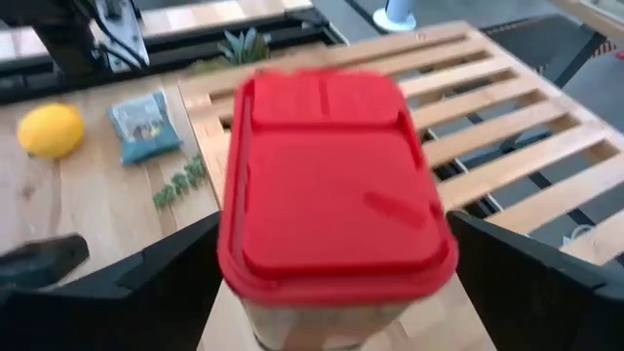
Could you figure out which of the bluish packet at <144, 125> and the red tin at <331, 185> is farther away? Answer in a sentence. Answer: It would be the bluish packet.
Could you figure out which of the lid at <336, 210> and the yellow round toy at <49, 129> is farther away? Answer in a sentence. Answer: It would be the yellow round toy.
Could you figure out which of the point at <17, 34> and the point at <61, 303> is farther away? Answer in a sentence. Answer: It would be the point at <17, 34>.
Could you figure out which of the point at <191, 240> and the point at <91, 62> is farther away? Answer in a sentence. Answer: It would be the point at <91, 62>.
